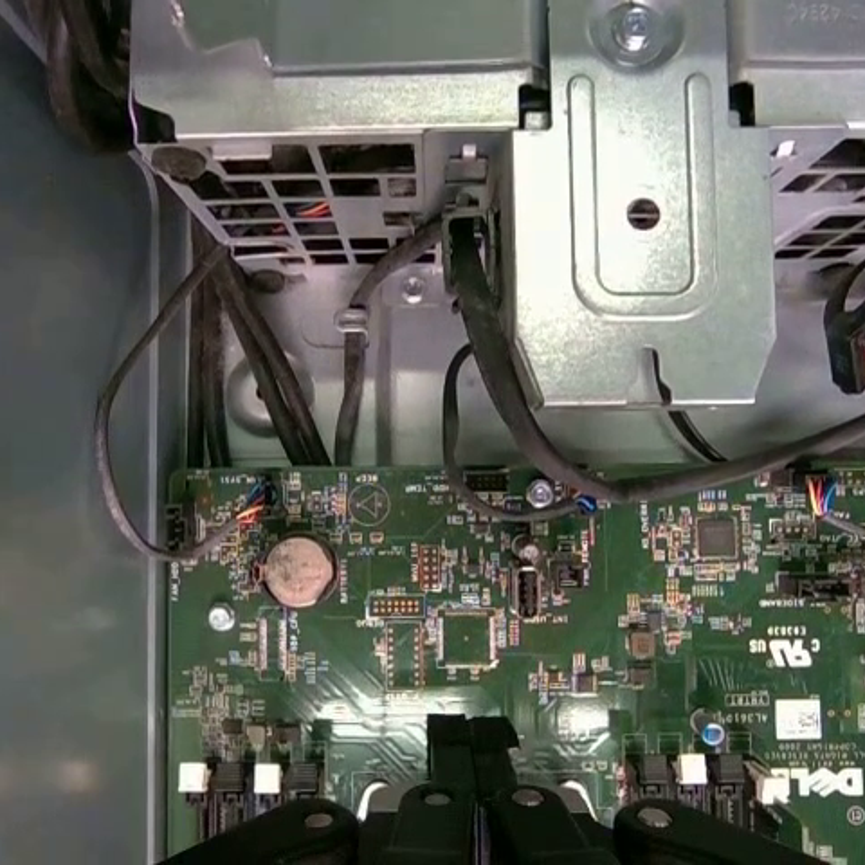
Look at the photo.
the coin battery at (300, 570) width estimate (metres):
0.02
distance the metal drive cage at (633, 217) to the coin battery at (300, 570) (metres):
0.13
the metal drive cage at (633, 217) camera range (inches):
5
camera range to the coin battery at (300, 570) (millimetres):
205
